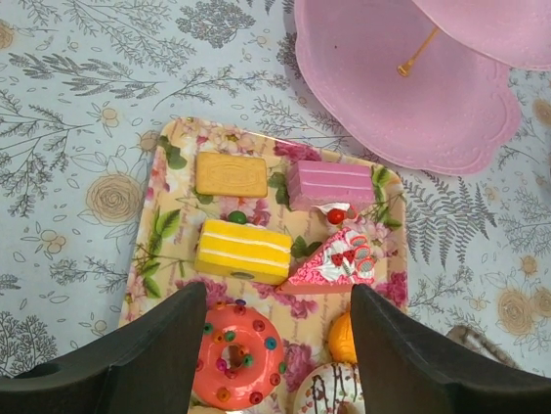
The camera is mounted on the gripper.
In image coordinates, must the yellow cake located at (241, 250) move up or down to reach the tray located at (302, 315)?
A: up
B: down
B
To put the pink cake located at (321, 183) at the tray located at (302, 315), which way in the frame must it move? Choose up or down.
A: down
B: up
A
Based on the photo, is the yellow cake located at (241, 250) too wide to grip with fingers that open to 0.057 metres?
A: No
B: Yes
A
